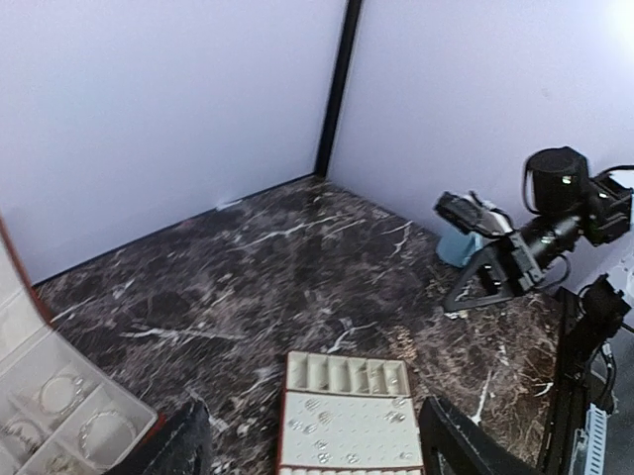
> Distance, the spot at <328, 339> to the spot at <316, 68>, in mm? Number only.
643
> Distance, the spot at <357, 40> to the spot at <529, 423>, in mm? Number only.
901
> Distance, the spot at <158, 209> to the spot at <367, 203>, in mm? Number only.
487
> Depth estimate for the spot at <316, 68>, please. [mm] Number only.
769
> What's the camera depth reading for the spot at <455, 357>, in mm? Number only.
451
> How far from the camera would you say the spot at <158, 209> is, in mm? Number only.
604
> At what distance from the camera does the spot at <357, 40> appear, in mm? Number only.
777
